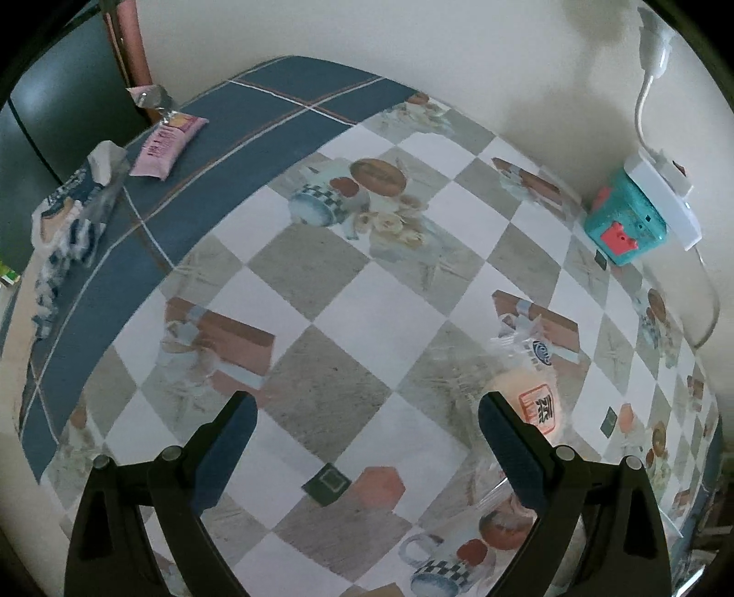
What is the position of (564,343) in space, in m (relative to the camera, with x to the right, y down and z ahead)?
(0.164, 0.023, 0.189)

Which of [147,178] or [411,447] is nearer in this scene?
[411,447]

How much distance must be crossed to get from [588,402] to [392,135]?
12.34 inches

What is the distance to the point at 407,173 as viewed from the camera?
0.752 ft

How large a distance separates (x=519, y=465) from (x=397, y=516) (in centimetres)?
10.9

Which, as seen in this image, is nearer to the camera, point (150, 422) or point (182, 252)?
point (150, 422)

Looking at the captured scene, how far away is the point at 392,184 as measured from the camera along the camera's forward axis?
223 mm

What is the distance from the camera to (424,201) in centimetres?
22.0

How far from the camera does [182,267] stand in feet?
0.594

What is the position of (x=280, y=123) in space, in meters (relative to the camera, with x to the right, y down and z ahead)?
(-0.093, -0.209, 0.246)

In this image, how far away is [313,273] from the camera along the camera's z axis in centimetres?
18.9

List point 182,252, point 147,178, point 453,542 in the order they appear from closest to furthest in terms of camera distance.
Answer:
point 453,542 < point 182,252 < point 147,178

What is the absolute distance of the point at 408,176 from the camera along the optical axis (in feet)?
0.750

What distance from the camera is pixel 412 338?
0.591 feet

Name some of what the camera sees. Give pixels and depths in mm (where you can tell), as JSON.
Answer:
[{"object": "wrapped steamed cake", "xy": [535, 391], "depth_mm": 131}, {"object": "blue-and-white packet", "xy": [74, 207]}, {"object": "dark chair", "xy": [69, 115]}, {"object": "pink snack packet", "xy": [168, 140], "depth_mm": 193}, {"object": "patterned tablecloth", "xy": [367, 303], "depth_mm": 185}]

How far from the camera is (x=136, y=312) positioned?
0.165 metres

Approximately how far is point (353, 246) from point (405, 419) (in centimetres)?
12.3

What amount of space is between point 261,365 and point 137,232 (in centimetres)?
18.2
